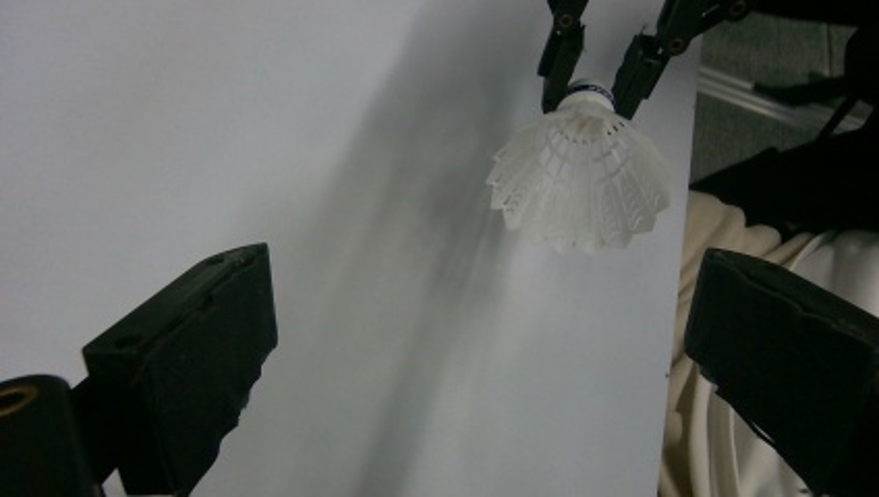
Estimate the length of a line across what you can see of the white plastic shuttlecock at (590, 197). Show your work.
Real size ≈ 6.1 cm
Endpoints: (529, 126), (628, 241)
Size in the image = sqrt((628 - 529)^2 + (241 - 126)^2) = 152 px
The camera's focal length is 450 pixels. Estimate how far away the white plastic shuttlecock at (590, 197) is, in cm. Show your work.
Distance = focal length * real size / size in the image = 450 * 6.1 / 152 = 18.1 cm
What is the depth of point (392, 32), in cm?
32.9
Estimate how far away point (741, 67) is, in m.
1.283
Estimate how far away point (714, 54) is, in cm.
129.4
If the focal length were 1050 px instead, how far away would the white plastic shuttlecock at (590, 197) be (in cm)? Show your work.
Distance = focal length * real size / size in the image = 1050 * 6.1 / 152 = 42.1 cm
